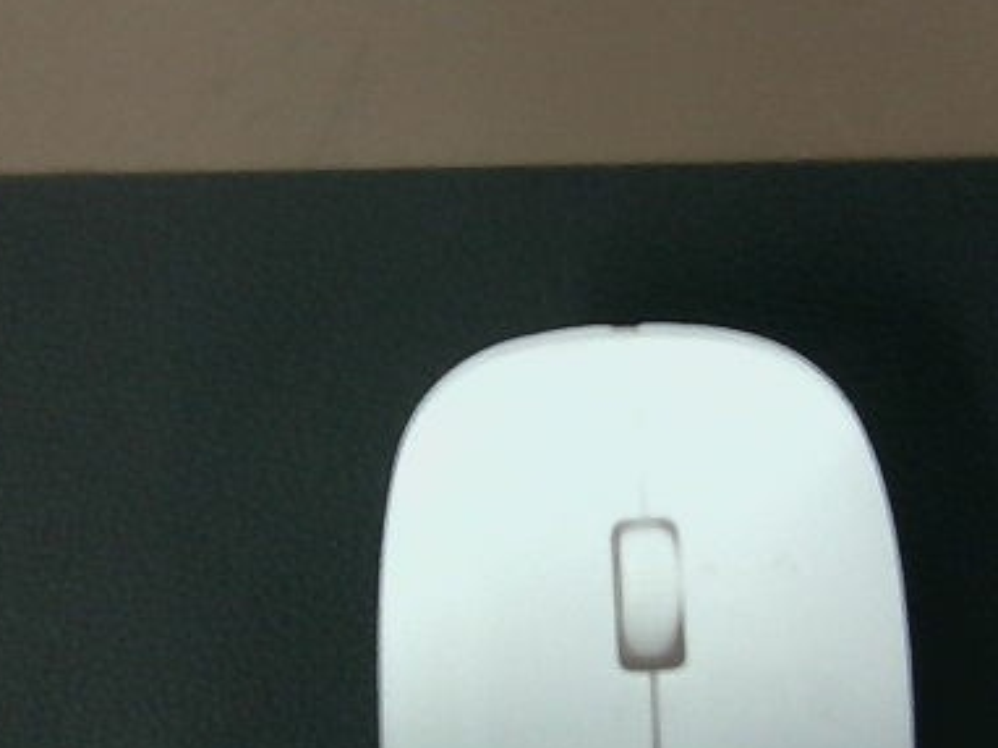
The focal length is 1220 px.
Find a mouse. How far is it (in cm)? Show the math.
Location: (646, 657)
Opposite edges: (380, 700), (910, 700)
Size in the image = 910 - 380 = 530 px
Physical size ~ 5.9 cm
Distance from the camera = focal length * physical size / size in the image = 1220 * 5.9 / 530 = 13.6 cm
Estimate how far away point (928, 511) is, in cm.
16.7
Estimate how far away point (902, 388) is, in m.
0.17
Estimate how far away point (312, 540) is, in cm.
16.8
